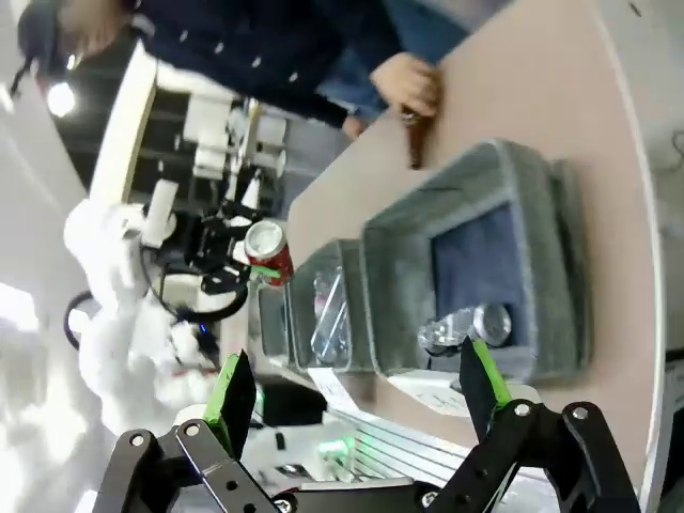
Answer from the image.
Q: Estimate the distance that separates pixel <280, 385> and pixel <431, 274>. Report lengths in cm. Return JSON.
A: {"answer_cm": 173.7}
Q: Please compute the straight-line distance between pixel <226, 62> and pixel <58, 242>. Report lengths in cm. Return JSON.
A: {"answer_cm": 344.2}
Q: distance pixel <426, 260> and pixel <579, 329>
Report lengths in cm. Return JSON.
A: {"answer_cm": 27.0}
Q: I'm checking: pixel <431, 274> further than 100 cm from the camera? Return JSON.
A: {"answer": false}
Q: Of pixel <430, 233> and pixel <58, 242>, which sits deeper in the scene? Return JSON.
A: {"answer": "pixel <58, 242>"}
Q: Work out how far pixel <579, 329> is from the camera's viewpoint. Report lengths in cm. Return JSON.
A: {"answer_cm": 31.5}
